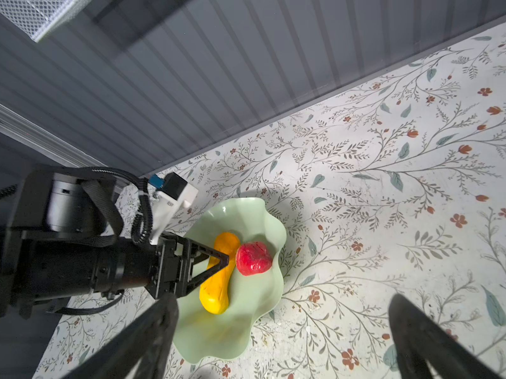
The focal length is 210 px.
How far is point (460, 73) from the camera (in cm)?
36.9
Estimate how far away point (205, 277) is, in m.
0.298
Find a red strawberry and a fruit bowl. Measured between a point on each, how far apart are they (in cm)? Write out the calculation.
Red strawberry: at (253, 258), depth ≈ 31.9 cm
Fruit bowl: at (209, 334), depth ≈ 30.8 cm
Offset across the image ≈ 11.8 cm
Depth offset = 31.9 - 30.8 = 1.1 cm
Straight-line distance = √(offset across the image² + depth offset²) = √(11.8² + 1.1²) = 11.9 cm
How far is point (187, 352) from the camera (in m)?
0.284
